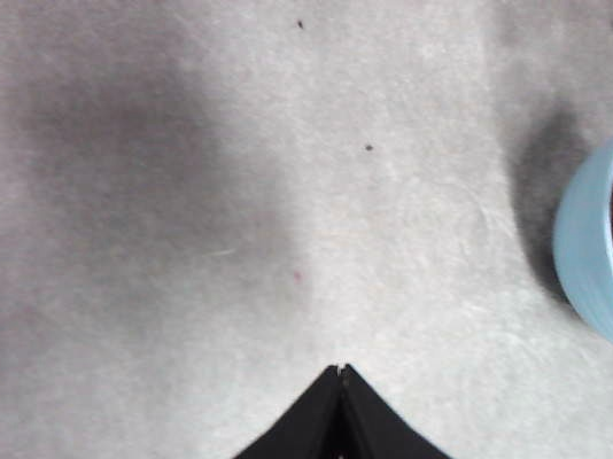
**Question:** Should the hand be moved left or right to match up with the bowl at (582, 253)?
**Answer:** For the bowl at (582, 253), it's right.

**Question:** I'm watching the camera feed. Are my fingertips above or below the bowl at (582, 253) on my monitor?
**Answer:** The fingertips appear below the bowl at (582, 253) in the picture.

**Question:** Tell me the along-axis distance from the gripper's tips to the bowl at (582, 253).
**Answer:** 0.092 meters forward.

